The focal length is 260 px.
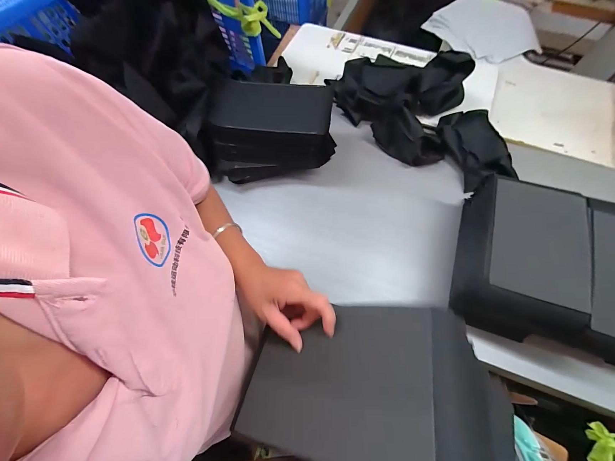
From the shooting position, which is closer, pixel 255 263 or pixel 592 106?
pixel 255 263

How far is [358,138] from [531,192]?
426 millimetres

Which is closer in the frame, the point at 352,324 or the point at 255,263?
the point at 352,324

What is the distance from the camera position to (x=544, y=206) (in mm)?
487

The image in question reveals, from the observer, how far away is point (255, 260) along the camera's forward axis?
0.376 meters

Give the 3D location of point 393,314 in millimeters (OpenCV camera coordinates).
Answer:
(101, 99, 309)

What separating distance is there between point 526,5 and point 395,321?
1357mm

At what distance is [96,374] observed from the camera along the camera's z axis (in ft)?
0.572

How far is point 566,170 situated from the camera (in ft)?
2.261

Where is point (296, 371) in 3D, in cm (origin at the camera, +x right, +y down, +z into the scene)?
(-1.3, 16.7, 31.0)

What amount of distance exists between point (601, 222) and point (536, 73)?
631mm

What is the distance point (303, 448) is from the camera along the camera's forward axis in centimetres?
24.8

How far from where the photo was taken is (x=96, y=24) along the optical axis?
1.775ft

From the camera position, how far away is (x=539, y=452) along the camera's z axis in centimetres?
55.7

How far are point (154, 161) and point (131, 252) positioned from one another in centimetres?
8.0

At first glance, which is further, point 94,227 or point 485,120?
point 485,120

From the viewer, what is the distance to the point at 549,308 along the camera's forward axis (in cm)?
42.4

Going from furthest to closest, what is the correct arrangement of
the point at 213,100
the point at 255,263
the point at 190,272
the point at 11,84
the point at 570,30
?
the point at 570,30 → the point at 213,100 → the point at 255,263 → the point at 190,272 → the point at 11,84

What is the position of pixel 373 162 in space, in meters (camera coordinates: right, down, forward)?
(0.182, -0.189, 0.722)

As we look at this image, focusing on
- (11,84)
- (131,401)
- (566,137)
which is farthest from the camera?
(566,137)

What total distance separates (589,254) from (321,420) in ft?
1.722

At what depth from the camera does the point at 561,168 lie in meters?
0.695

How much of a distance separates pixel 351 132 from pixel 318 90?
198 mm
